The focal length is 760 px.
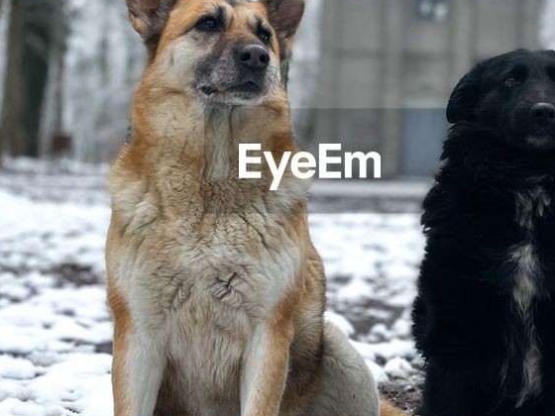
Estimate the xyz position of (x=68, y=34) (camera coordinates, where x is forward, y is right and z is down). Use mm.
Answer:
(28690, -7462, -6376)

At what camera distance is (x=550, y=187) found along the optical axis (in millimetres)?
2430

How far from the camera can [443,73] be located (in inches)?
852

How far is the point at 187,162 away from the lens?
8.42 feet

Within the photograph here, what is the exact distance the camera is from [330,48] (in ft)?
71.9

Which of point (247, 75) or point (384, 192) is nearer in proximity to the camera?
point (247, 75)

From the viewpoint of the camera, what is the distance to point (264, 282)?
243 cm

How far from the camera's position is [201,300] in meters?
2.45

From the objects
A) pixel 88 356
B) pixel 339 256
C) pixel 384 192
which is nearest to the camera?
pixel 88 356

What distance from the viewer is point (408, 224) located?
35.0ft

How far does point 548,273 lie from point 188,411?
4.31 ft

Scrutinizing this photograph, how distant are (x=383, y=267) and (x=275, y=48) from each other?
473 cm

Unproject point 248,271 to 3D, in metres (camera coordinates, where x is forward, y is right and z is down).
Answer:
(2.42, -0.08, 0.20)

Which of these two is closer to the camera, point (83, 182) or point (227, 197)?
point (227, 197)

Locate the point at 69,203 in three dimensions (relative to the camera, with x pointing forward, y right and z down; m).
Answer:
(12.50, -3.18, -0.10)

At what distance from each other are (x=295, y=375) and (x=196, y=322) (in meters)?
0.55

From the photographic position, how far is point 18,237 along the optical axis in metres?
8.75

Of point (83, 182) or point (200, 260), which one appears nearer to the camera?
point (200, 260)

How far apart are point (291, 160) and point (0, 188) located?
12.6 m

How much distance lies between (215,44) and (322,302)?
1.06 metres

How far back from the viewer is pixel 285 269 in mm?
2470

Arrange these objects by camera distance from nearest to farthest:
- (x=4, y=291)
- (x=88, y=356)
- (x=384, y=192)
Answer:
(x=88, y=356) → (x=4, y=291) → (x=384, y=192)

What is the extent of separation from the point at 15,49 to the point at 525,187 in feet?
72.0
